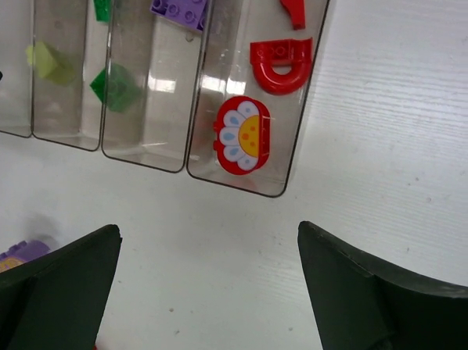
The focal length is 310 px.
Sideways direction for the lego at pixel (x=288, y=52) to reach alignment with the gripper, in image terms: left.
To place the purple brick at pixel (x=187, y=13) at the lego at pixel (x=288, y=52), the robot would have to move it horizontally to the right in the image.
